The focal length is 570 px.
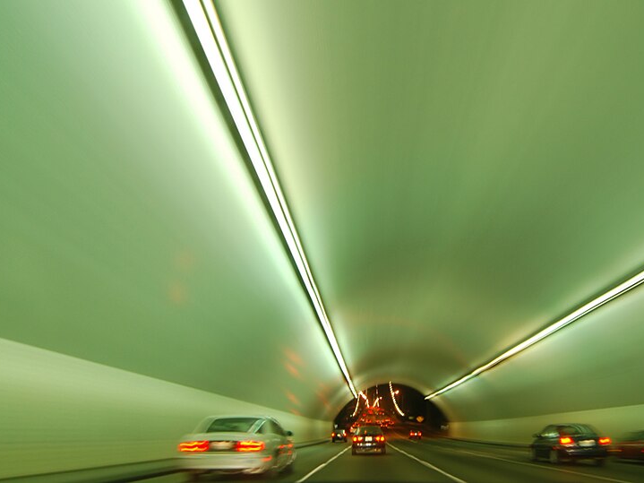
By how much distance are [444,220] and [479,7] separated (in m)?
8.47

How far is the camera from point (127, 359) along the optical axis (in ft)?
46.1

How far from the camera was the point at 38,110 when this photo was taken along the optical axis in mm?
7522

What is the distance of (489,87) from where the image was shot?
9651 millimetres

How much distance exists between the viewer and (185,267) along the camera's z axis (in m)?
13.2

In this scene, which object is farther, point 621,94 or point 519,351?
point 519,351

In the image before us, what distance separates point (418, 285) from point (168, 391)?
10.3 m

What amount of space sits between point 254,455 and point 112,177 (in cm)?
758

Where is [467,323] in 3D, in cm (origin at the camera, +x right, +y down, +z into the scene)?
(716, 407, 2773)

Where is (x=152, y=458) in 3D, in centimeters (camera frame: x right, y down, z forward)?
(-466, 604, 1663)

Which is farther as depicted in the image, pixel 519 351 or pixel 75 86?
pixel 519 351

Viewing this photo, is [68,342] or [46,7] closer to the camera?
[46,7]

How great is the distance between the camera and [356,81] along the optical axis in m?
9.64

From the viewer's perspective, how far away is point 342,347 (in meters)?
35.7

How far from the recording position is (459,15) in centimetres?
812

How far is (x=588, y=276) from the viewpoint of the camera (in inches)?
706

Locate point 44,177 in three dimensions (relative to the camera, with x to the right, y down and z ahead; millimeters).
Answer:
(-3732, -863, 8269)

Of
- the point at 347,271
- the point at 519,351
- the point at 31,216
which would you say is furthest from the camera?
the point at 519,351

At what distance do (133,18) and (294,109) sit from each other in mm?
3458

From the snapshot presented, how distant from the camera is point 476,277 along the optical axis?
20.5 metres

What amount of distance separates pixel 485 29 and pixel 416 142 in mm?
3512

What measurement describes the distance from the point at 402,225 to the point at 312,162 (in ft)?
16.2

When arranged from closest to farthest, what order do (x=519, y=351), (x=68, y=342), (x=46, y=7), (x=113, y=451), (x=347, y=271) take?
(x=46, y=7), (x=68, y=342), (x=113, y=451), (x=347, y=271), (x=519, y=351)
